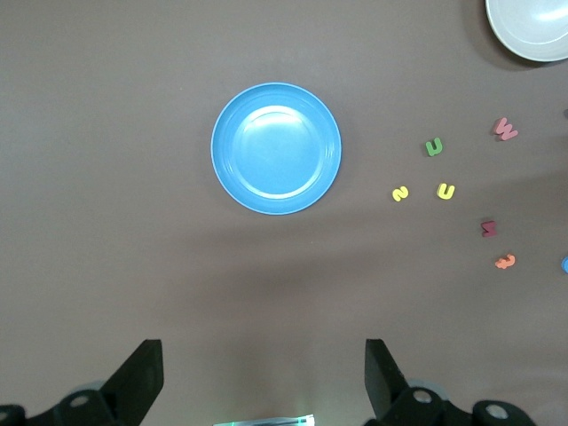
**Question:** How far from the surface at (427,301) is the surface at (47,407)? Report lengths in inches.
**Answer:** I'd say 28.8 in.

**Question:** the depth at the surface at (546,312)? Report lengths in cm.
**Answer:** Depth: 60.5 cm.

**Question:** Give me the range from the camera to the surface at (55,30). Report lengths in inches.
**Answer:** The depth is 19.9 in.

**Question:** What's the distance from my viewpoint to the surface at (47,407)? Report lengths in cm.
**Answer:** It's roughly 64.6 cm from the lens.

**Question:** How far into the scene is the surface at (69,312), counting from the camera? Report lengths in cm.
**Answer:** Approximately 60.4 cm.

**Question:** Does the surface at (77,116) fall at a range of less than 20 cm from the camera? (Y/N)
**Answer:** N

